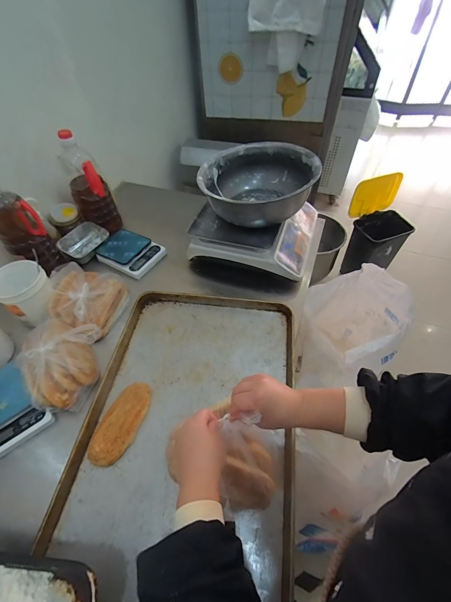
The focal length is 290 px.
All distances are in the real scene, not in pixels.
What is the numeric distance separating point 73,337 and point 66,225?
419 millimetres

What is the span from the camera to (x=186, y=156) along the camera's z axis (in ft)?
4.464

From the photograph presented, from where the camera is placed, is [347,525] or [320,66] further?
[320,66]

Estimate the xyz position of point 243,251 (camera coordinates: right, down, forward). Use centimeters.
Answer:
(5.0, -13.3, 77.3)

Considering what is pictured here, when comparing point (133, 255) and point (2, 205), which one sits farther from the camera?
point (133, 255)

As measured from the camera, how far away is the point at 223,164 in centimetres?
85.6

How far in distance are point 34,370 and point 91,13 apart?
150.6 cm

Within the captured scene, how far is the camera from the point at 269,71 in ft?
4.183

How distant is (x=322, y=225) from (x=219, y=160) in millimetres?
439

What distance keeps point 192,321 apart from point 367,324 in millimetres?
709

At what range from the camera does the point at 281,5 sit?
101.6 cm

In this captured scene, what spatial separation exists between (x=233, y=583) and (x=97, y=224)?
914 mm

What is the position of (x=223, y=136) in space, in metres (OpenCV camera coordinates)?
(-0.011, -0.896, 1.569)

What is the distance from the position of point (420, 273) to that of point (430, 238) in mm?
370

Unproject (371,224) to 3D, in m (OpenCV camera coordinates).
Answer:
(0.866, -0.456, 1.706)

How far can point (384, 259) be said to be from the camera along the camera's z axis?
5.537 feet

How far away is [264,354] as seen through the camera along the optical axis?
68.3cm

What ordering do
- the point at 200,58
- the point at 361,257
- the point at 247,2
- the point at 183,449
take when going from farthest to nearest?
the point at 361,257, the point at 200,58, the point at 247,2, the point at 183,449

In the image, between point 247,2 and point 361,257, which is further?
point 361,257

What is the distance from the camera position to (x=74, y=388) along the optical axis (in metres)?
0.605

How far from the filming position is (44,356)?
59.7 cm

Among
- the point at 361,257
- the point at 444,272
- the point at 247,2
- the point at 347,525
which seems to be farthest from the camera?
the point at 444,272

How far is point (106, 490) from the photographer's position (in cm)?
51.9
